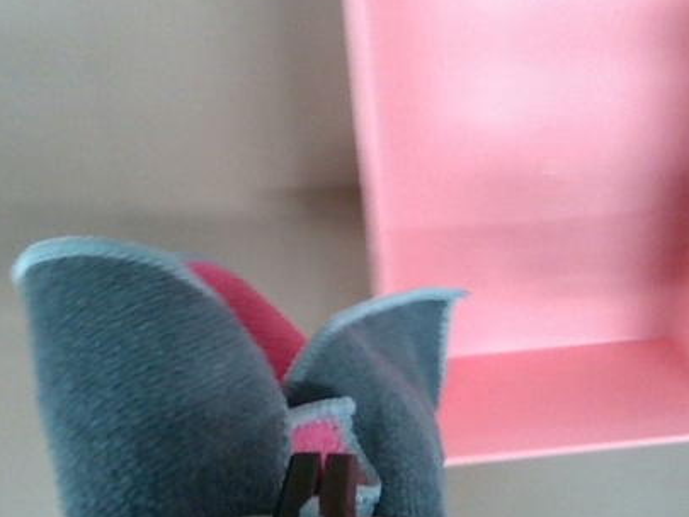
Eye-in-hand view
Which one's nearer, the spot at [630, 5] or the spot at [142, 495]? The spot at [142, 495].
The folded cloth at [136, 369] is how far from the camera? No need to be exact. About 164 mm.
depth from camera for the spot at [451, 378]
No need to be exact. About 485 mm.
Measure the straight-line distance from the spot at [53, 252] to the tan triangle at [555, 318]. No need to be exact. There isn't a tan triangle in this view.
Estimate how far the spot at [131, 21] lies from the empty bin at [594, 152] in the physical scene. No need to be exact. About 302 mm.
